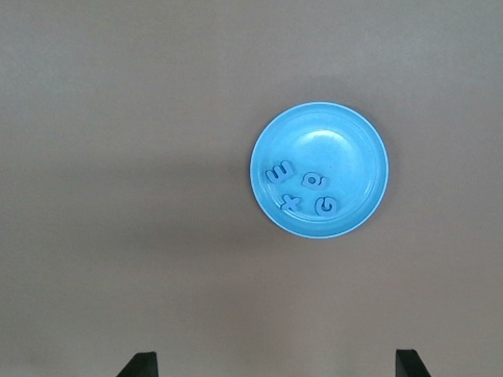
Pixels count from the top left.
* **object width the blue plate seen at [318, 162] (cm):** 19.7
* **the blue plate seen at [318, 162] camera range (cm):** 59.6
